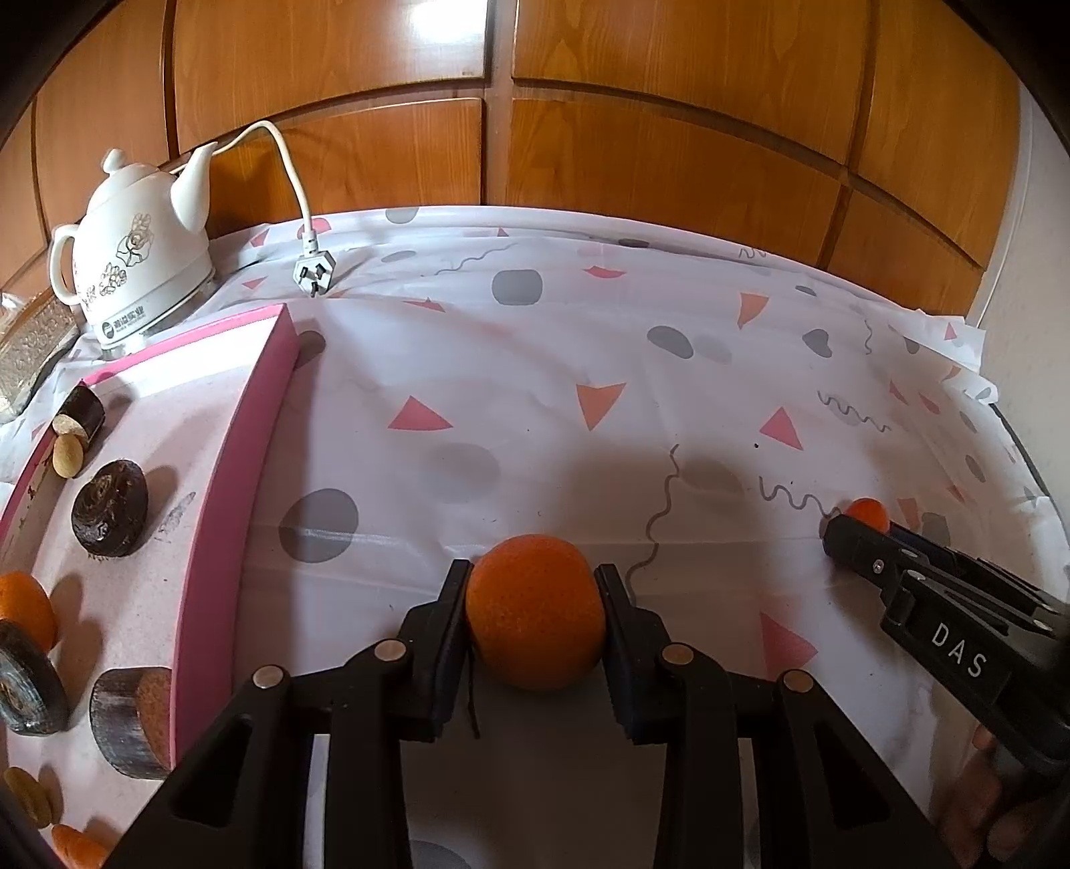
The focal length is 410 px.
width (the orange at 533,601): 3 centimeters
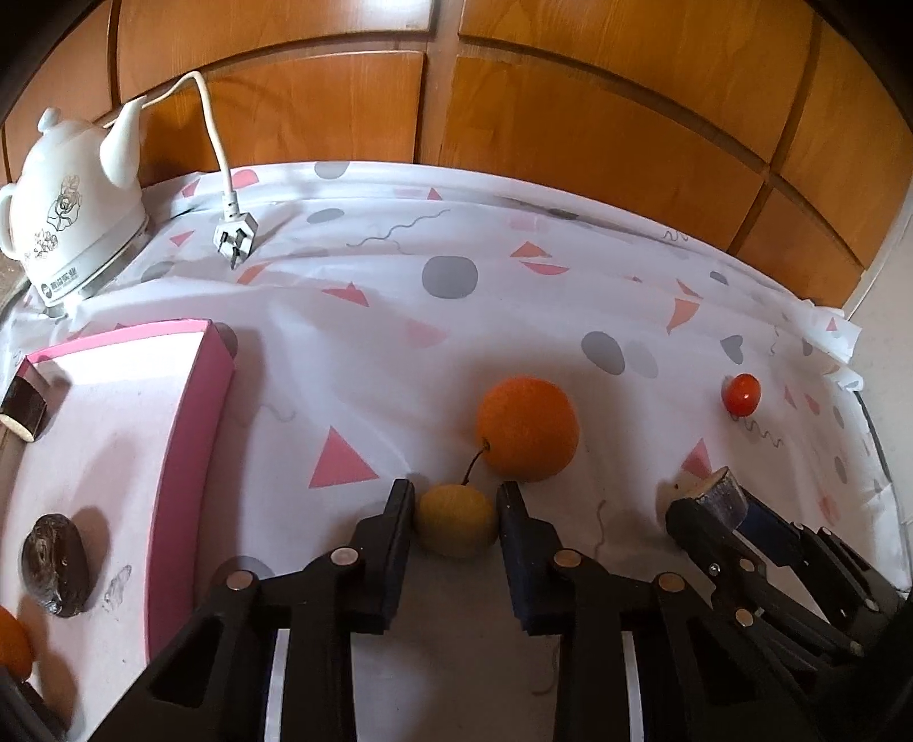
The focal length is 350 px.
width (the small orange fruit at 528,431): 4 centimeters
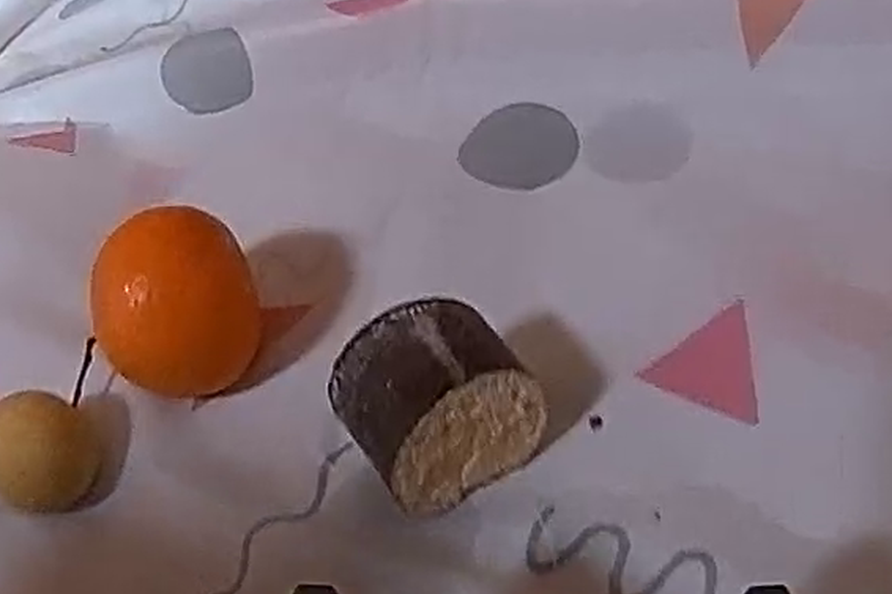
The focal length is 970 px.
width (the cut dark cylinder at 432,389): 3 centimeters
